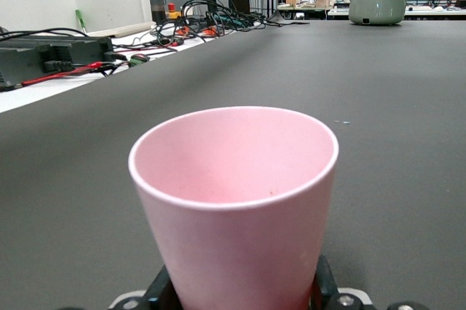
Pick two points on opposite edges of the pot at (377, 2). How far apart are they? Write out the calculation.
True size ≈ 23.3 cm
Edges: (350, 0), (406, 0)
Size in the image = 406 − 350 = 56 px
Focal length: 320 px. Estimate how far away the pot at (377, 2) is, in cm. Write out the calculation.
Depth = focal length × true size ÷ size in the image = 320 × 23.3 ÷ 56 = 133.1 cm
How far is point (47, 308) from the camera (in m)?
0.150
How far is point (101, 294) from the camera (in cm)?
15.6
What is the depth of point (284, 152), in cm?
14.4
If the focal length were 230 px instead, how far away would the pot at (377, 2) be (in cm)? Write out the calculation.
Depth = focal length × true size ÷ size in the image = 230 × 23.3 ÷ 56 = 95.7 cm
